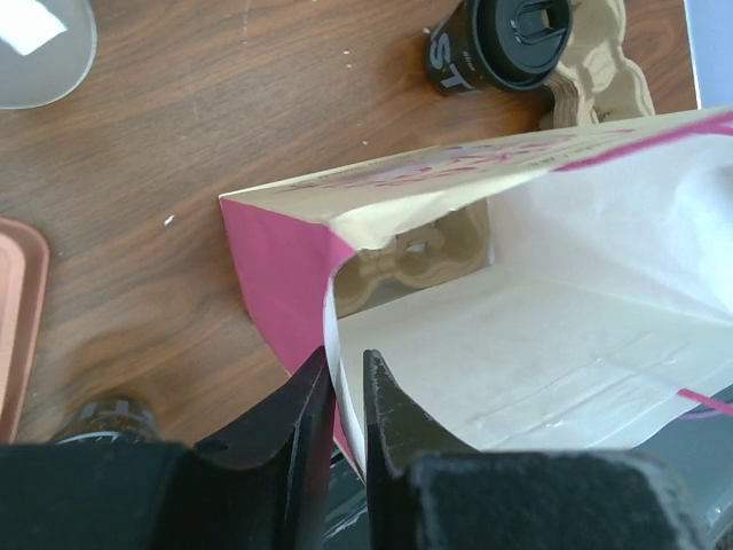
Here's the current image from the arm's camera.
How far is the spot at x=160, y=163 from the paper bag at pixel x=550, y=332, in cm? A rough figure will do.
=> 30 centimetres.
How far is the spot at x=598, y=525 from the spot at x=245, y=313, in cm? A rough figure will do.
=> 36 centimetres.
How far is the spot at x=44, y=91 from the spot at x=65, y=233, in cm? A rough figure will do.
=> 9 centimetres.
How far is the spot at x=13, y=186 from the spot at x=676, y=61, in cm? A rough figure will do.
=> 70 centimetres.
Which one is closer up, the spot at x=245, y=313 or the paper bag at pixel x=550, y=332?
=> The paper bag at pixel x=550, y=332.
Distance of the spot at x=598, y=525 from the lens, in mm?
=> 30 millimetres.
